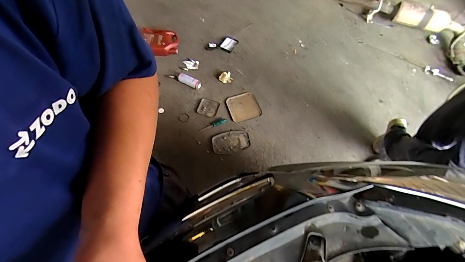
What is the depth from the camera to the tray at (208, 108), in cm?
164.4
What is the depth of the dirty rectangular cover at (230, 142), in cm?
153.6
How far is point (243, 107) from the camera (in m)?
1.635
